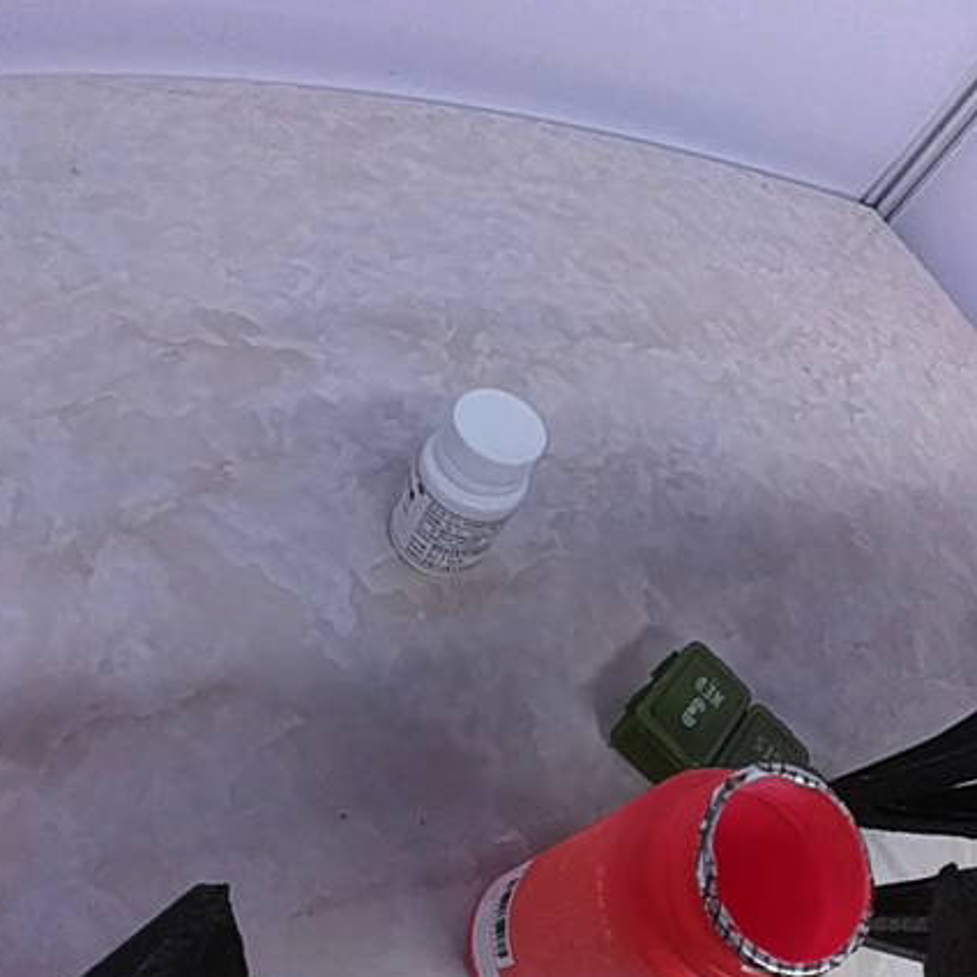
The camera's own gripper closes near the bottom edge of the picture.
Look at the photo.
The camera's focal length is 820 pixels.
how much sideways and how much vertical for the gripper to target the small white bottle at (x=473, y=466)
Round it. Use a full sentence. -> In the wrist camera view, aligning the jaws with the small white bottle at (x=473, y=466) takes a move of 0.03 metres to the left and 0.00 metres up.
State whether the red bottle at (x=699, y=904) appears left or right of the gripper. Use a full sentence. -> To center on the red bottle at (x=699, y=904), the arm must translate right.
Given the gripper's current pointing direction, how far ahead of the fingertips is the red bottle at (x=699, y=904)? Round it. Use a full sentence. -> The fingertips would come level with the red bottle at (x=699, y=904) after a forward move of 0.02 metres.
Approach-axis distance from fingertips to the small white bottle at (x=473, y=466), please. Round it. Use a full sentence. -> Ignoring sideways offset, the small white bottle at (x=473, y=466) is ahead of the fingertips along the gripper's axis by 0.15 metres.
